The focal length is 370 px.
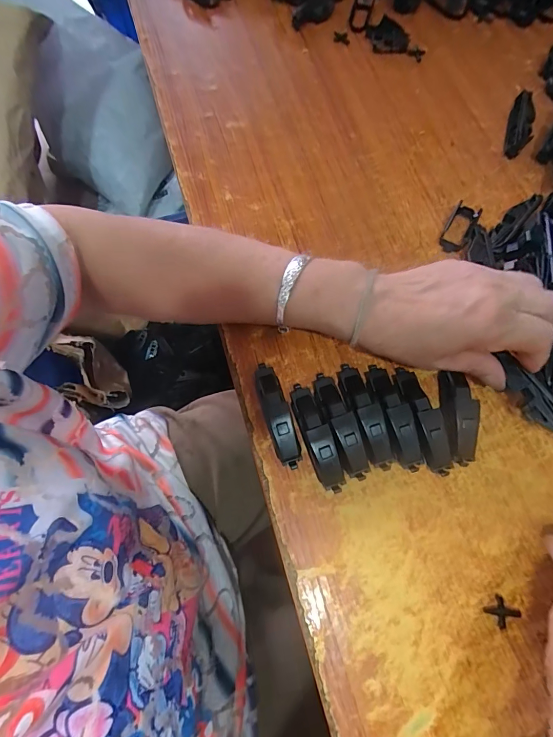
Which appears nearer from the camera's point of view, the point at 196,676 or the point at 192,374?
the point at 196,676

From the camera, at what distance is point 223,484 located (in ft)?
1.33

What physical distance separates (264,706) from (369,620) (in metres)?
0.20

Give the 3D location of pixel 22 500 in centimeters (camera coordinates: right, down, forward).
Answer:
(-14.1, 7.3, 20.7)

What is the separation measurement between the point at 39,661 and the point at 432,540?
0.24 meters

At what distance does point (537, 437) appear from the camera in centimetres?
29.3

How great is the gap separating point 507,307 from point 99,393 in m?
0.68

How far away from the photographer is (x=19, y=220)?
0.23 meters

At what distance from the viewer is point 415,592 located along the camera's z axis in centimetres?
26.4

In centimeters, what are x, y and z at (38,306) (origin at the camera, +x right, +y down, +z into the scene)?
(-15.1, -4.0, 23.1)

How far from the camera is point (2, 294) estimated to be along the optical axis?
0.677 ft

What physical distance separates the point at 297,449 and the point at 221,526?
214mm

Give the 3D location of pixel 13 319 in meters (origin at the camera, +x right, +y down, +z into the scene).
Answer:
(-0.156, -0.029, 0.216)

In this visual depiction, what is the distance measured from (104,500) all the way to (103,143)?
2.892 ft

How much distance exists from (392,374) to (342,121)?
0.27 metres

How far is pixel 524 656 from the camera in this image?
254 mm

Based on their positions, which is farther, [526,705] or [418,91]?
[418,91]

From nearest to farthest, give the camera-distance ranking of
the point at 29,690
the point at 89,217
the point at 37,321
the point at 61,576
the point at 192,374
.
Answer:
the point at 29,690 → the point at 61,576 → the point at 37,321 → the point at 89,217 → the point at 192,374

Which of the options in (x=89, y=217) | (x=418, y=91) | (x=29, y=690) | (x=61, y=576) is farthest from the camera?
(x=418, y=91)

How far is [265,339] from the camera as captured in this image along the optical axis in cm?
31.5

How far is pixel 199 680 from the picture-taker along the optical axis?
0.917 ft

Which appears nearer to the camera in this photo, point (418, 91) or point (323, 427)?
point (323, 427)

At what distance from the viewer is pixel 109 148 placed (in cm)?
83.6
